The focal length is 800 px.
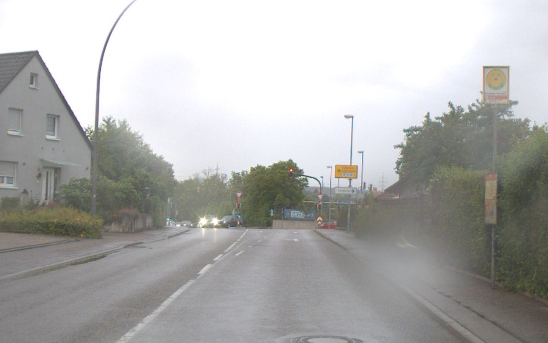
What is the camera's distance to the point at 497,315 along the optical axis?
33.2 feet

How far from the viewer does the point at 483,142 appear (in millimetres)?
25070

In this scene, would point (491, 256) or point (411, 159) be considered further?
point (411, 159)

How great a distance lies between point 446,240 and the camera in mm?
18388

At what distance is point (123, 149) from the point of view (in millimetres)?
75396

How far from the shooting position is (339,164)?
5678 cm

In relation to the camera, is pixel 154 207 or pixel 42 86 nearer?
pixel 42 86

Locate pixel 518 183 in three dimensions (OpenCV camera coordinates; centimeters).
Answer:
(371, 18, 1202)

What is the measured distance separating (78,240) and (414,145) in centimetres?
1216

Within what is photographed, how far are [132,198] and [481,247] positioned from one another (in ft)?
95.5

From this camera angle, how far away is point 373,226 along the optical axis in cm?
3314

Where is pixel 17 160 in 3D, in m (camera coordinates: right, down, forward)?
(-13.24, -0.55, 41.88)

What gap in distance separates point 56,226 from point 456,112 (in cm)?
1499

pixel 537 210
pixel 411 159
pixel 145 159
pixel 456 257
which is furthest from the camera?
pixel 145 159

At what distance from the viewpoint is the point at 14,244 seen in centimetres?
2422

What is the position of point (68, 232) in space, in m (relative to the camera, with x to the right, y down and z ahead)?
(-7.61, 2.15, 29.86)

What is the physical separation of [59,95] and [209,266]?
27.4m

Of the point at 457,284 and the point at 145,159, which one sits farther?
the point at 145,159

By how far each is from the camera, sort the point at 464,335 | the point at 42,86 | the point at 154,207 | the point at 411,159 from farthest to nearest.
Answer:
1. the point at 154,207
2. the point at 42,86
3. the point at 411,159
4. the point at 464,335

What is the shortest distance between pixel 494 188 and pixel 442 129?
12524 millimetres

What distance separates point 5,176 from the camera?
136 ft

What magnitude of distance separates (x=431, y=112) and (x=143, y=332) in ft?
57.4

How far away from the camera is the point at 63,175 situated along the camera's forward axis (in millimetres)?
44534
